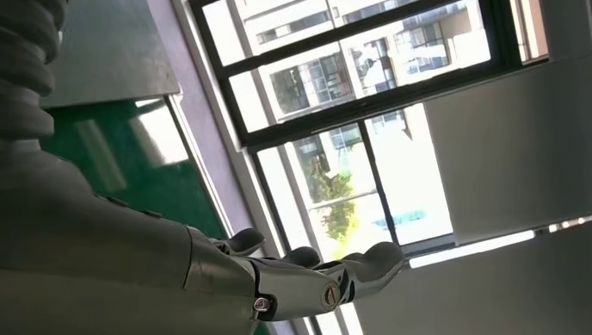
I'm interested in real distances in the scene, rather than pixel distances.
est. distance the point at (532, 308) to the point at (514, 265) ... 0.25m.
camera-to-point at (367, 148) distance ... 1.82m.
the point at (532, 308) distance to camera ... 1.81m.
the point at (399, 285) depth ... 1.90m.
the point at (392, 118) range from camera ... 1.76m.
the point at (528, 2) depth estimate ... 1.49m.
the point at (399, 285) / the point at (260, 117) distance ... 1.11m.
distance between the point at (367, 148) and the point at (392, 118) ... 0.19m.
